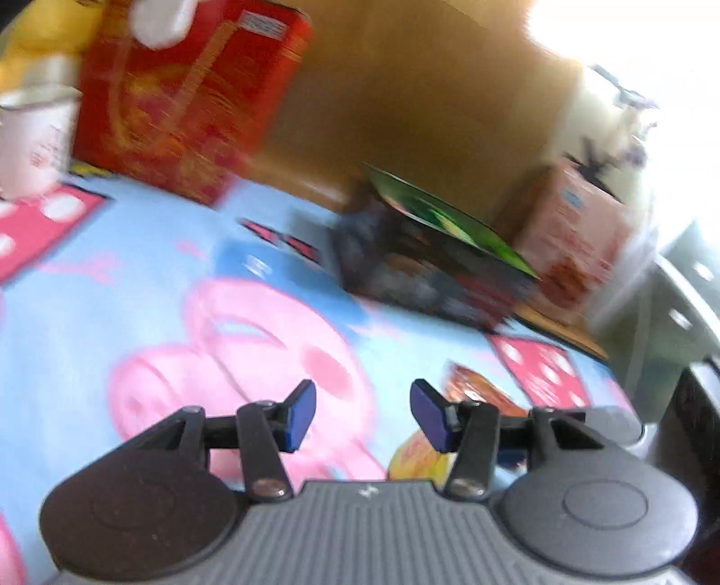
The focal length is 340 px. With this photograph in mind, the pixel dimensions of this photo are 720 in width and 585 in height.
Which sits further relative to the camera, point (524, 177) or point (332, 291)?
point (524, 177)

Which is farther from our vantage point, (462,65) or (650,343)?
(650,343)

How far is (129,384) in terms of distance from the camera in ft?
0.443

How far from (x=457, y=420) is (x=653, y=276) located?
76.5cm

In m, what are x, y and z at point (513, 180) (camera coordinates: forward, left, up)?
(0.455, -0.224, 0.198)

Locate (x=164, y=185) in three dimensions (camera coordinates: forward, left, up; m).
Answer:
(0.265, 0.199, 0.120)

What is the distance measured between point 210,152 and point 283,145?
0.474 feet

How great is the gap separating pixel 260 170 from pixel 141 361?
0.311m

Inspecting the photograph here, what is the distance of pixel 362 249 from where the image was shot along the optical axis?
276 mm

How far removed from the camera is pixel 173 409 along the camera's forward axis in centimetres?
14.1

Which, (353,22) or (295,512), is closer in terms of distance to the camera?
(295,512)

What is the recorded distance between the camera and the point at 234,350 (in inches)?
7.36

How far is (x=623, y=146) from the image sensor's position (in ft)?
1.303

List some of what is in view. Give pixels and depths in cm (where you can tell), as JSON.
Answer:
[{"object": "tall red box", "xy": [188, 103], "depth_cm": 22.2}, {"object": "orange snack packet", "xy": [477, 388], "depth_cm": 27.9}, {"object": "pink carton", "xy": [581, 239], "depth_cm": 45.6}, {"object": "cloth", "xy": [90, 289], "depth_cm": 15.5}, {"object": "white paper cup", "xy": [30, 135]}, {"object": "wooden wall", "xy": [405, 89], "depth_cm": 34.8}]

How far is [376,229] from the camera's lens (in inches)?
10.32

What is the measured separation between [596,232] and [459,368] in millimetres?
387

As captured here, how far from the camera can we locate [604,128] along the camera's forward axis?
1.358 ft

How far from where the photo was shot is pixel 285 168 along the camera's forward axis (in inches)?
15.66
